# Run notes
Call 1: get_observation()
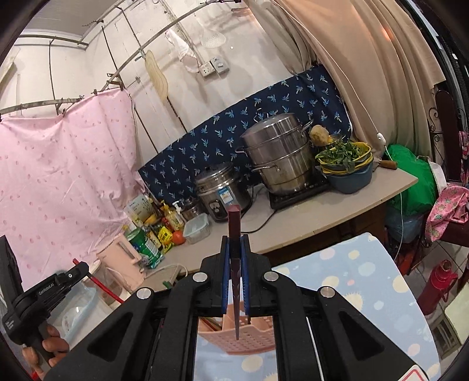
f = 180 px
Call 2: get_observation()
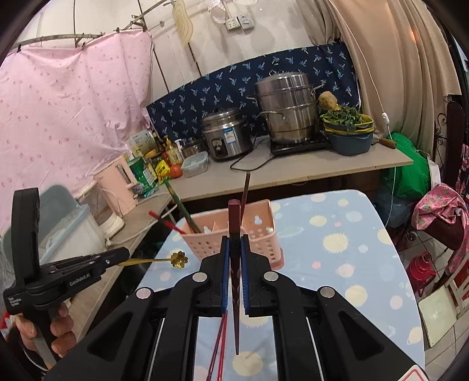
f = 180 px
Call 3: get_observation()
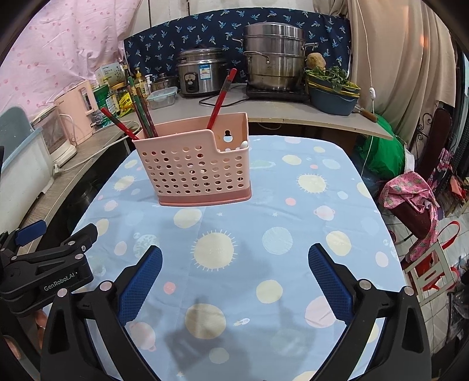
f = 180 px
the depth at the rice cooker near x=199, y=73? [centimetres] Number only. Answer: 69.2
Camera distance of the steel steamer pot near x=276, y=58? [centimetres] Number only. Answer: 55.5
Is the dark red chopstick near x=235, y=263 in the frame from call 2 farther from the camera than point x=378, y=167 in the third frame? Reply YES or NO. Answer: NO
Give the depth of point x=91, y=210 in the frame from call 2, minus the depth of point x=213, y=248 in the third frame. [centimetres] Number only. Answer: 42.1
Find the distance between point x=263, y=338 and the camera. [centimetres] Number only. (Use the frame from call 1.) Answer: 27.6
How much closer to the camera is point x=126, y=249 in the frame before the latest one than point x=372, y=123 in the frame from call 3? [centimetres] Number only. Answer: 39.7
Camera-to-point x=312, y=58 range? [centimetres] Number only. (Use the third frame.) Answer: 62.5
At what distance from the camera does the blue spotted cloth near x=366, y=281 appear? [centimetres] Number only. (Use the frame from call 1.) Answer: 31.7
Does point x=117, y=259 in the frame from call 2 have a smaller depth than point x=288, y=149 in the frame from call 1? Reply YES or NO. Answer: YES
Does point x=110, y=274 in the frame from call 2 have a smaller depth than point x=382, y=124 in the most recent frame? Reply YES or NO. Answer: YES
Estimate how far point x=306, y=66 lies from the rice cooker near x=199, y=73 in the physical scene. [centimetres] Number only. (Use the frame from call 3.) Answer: 52.8
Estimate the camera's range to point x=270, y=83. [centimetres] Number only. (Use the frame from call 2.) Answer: 65.4
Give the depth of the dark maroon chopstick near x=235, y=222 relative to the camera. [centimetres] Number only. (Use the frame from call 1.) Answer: 10.6
